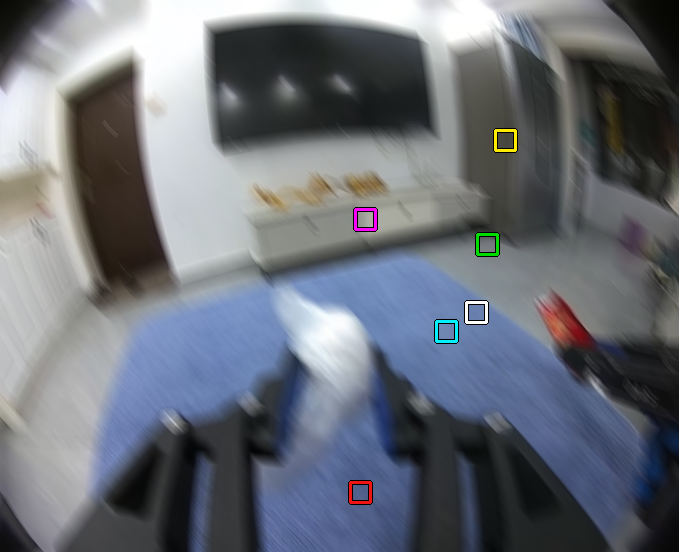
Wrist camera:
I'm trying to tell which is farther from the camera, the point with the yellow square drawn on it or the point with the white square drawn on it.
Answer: point with the yellow square drawn on it
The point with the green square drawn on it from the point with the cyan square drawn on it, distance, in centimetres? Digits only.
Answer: 178
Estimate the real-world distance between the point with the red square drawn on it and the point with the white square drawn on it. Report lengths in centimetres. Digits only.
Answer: 28
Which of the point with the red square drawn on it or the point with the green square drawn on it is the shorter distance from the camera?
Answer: point with the red square drawn on it
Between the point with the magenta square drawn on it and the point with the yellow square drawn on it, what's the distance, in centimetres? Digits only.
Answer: 128
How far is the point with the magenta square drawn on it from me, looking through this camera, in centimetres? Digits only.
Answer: 151
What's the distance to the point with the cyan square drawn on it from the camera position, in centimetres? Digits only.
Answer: 31
